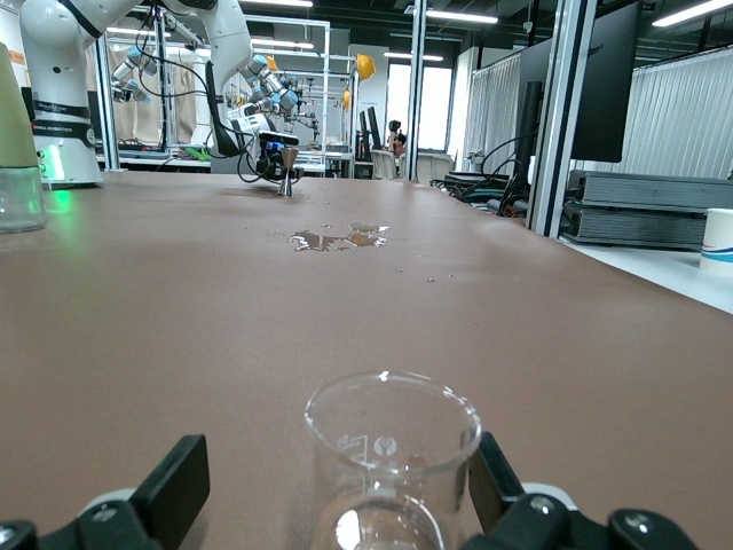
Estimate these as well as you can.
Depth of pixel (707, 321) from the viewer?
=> 15 inches.
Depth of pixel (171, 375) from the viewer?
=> 10 inches.
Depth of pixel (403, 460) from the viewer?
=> 7 inches.
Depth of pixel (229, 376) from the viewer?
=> 10 inches.
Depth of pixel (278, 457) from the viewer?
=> 8 inches.
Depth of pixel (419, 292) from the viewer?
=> 17 inches.
